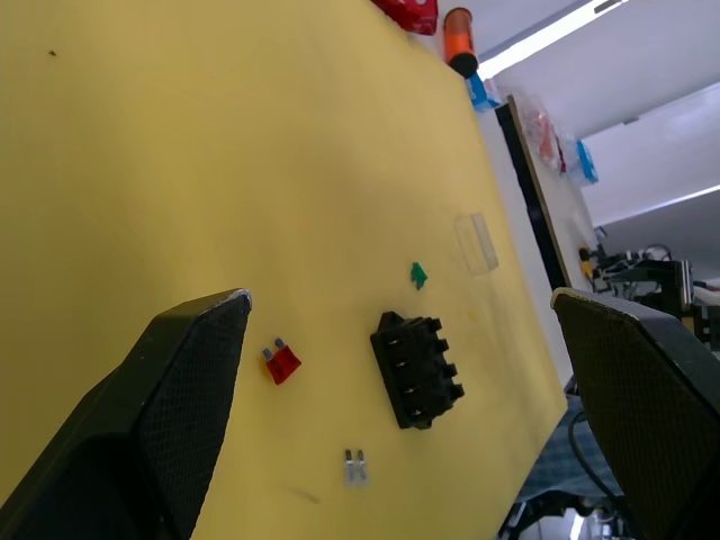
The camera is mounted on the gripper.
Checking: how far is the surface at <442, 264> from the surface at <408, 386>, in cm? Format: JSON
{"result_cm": 15.0}
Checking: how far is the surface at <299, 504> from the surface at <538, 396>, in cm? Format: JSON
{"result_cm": 38.7}
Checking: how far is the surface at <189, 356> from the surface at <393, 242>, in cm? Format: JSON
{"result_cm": 27.3}
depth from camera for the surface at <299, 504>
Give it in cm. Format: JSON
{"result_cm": 19.1}
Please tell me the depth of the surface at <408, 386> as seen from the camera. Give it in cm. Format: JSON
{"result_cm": 27.4}
